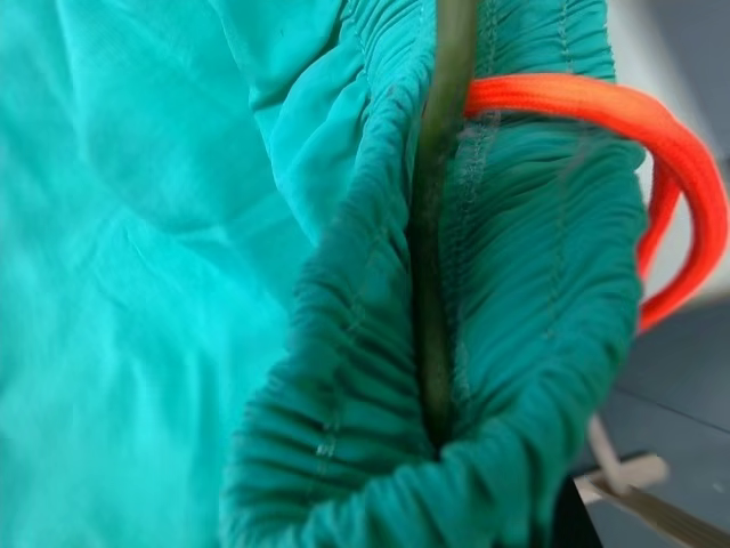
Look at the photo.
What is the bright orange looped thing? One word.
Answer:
Drawstring
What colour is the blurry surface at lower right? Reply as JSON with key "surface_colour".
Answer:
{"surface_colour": "grey"}
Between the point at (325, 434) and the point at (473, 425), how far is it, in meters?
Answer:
about 0.023m
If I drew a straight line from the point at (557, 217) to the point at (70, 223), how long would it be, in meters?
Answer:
about 0.164m
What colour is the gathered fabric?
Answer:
The gathered fabric is teal.
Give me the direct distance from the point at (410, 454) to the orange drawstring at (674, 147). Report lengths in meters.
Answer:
about 0.071m
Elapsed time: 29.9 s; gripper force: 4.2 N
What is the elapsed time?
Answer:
29.9 s
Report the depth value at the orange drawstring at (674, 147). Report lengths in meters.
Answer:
about 0.079m
